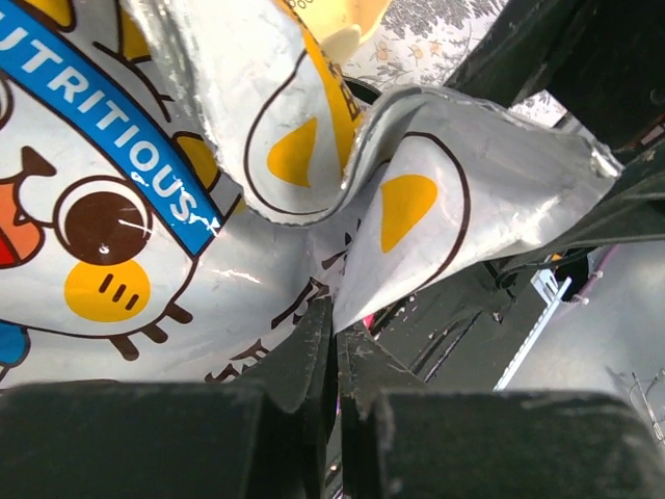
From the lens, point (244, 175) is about 13 centimeters away.
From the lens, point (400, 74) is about 44 centimeters away.
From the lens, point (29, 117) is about 12 centimeters away.
